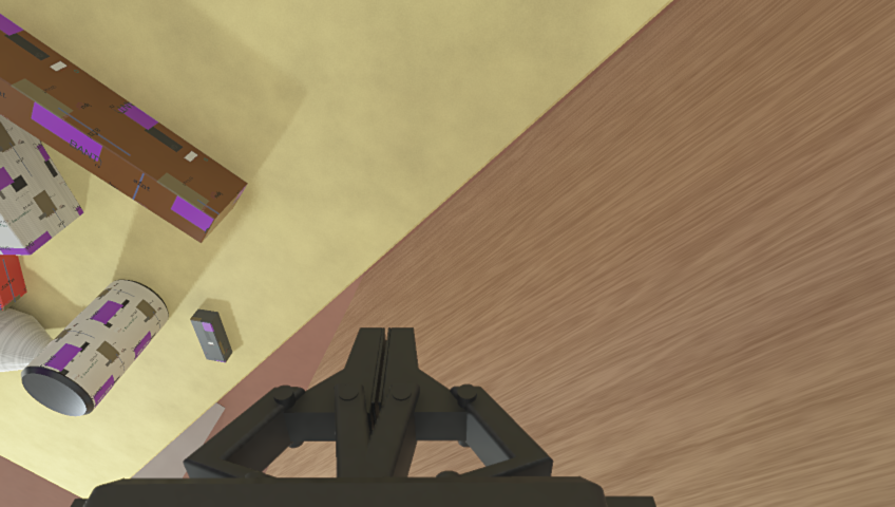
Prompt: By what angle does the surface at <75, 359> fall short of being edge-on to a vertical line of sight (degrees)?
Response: 0

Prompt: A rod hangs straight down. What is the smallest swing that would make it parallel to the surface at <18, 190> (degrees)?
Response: 0

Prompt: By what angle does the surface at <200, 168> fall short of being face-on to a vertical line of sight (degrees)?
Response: 90

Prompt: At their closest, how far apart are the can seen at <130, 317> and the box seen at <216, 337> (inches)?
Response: 1.3

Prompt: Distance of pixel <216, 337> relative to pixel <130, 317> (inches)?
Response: 3.2

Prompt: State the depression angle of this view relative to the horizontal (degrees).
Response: 50

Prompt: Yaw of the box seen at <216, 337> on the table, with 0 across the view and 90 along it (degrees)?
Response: 90

